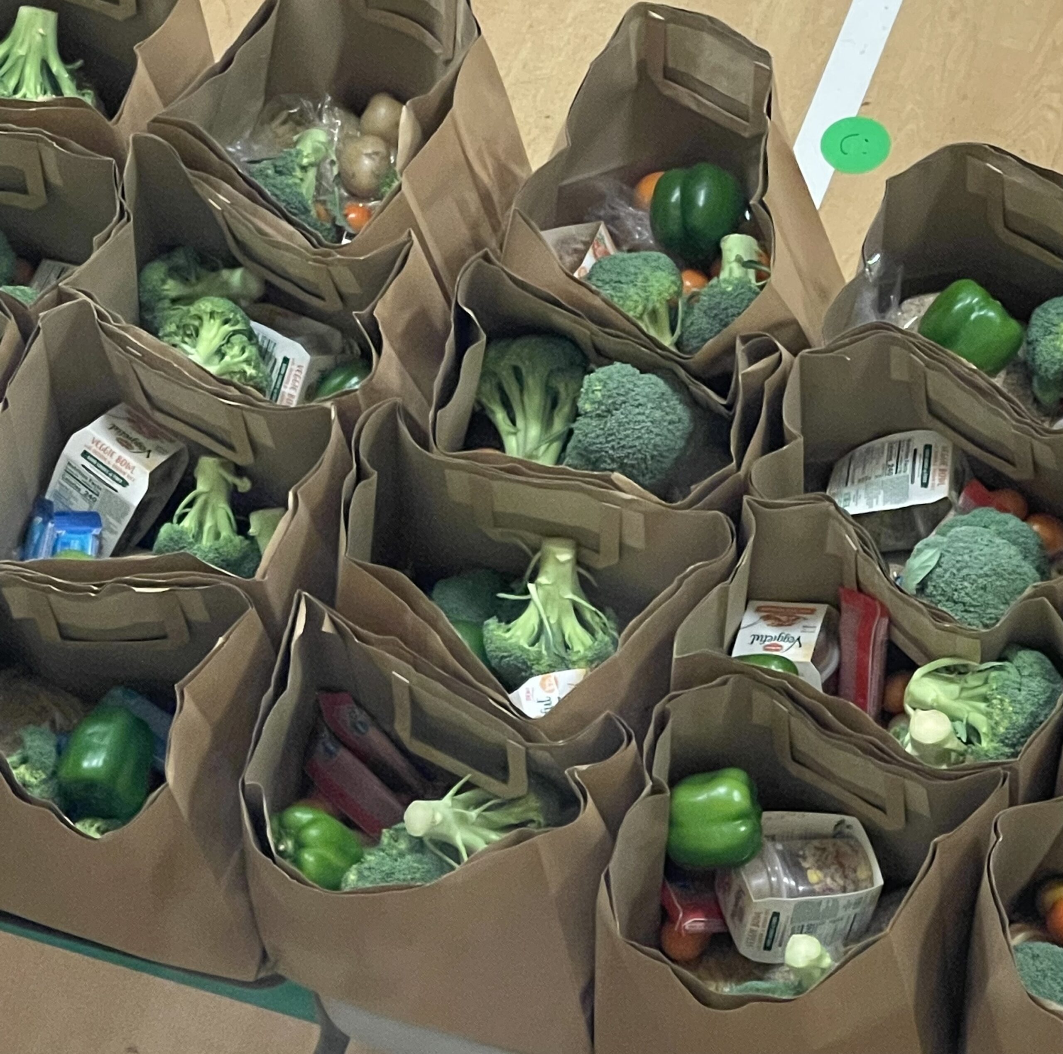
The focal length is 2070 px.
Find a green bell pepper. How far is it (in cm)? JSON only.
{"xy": [106, 766], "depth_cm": 182.9}
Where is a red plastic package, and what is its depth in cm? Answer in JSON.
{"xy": [862, 650], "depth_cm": 184.9}
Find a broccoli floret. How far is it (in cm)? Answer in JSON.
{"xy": [551, 623], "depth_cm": 188.1}
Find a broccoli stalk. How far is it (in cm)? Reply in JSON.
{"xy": [472, 820], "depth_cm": 177.5}
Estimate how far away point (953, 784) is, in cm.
168.0
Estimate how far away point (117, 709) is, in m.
1.882
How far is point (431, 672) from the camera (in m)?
1.770
